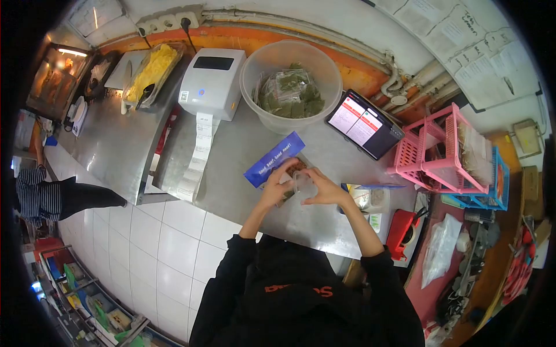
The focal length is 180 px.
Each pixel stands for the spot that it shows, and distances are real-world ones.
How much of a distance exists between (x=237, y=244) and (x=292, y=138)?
0.967ft

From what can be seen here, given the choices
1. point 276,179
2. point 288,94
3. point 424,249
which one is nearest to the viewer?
point 276,179

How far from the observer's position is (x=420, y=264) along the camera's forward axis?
22.25 inches

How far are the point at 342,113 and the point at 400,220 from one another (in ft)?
1.608

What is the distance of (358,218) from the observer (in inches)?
15.76

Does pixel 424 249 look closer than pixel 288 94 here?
No

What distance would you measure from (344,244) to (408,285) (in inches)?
17.02

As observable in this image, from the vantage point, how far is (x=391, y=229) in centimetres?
61.1

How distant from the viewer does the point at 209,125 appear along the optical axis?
0.530 m

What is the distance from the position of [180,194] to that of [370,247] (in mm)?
581

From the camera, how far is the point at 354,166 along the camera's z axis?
0.616 m

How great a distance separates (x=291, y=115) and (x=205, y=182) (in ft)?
1.191

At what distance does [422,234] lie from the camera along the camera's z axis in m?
0.600

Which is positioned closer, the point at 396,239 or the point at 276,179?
the point at 276,179

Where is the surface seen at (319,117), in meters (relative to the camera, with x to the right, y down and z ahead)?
(0.078, -0.140, 0.386)

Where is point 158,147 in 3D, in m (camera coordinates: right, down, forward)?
(-0.631, -0.155, 0.722)

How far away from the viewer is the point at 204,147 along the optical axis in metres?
0.574

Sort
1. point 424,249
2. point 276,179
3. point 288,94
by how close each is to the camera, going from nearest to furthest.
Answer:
point 276,179 < point 288,94 < point 424,249

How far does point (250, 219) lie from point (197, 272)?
54.36 inches

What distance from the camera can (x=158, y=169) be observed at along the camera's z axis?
56.4cm

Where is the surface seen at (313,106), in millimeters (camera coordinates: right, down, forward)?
(89, -226, 521)

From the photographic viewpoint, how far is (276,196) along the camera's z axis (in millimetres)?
415
